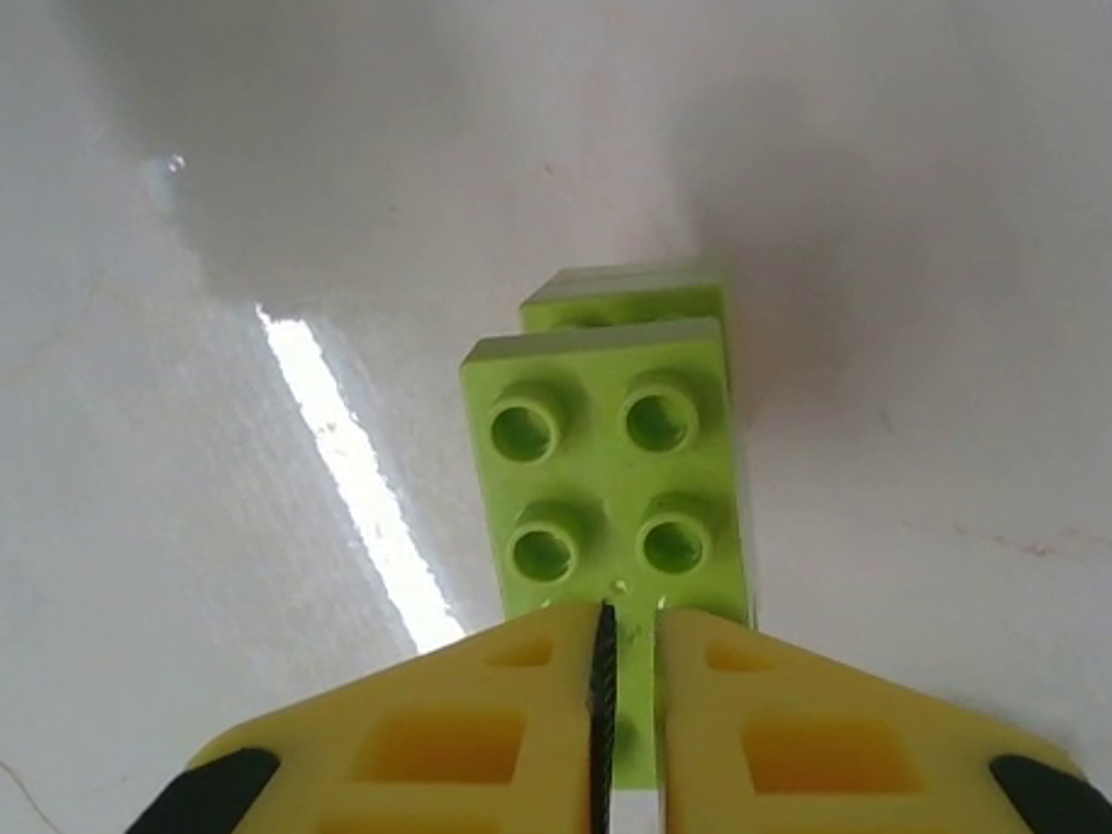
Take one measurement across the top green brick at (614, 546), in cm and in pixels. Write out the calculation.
Real span: about 5.9 cm
Endpoints: (589, 331), (642, 787)
Span in the image = sqrt((642 - 589)^2 + (787 - 331)^2) = 459 px
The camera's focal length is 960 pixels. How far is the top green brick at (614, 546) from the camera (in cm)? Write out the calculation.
Distance from the camera = focal length * real span / span in the image = 960 * 5.9 / 459 = 12.3 cm
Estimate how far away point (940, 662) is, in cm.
22.9
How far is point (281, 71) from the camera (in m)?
0.222
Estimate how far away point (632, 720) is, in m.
0.119
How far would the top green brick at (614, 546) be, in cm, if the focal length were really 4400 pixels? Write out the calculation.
Distance from the camera = focal length * real span / span in the image = 4400 * 5.9 / 459 = 56.6 cm
